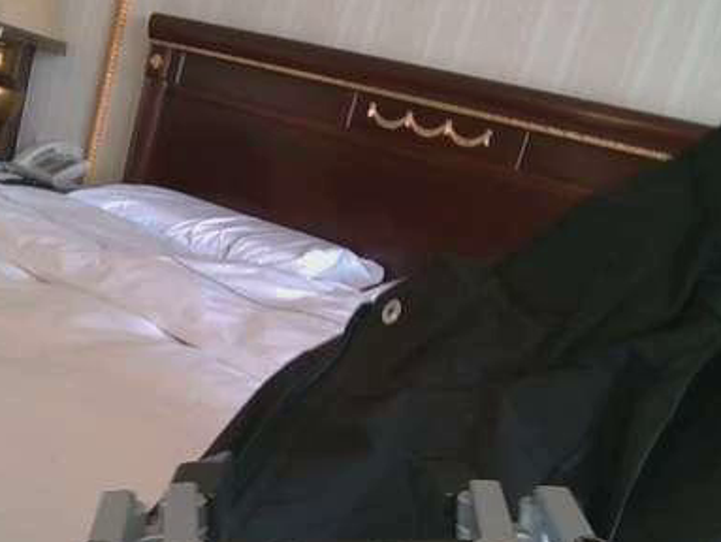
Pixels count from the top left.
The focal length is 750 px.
(1) Which is farther out, point (132, 362) or point (181, 29)?
Solution: Point (181, 29)
(2) Distance of point (144, 121) from camera < 400 centimeters?
Solution: Yes
(3) Point (16, 458) is how far from the camera, in cm? No need to be exact.
Solution: 60 centimeters
(4) How far is point (27, 49) from where the picture was taken, in cm? No need to be exact.
Solution: 262 centimeters
(5) State how much farther from the camera point (217, 31) is than point (665, 121). Report lengths in cm. No need to be exact.
Solution: 44 centimeters
(6) Give the 3D distance separating point (181, 29) and point (217, 31). Report lengths in cm. No need to be exact.
Solution: 13 centimeters
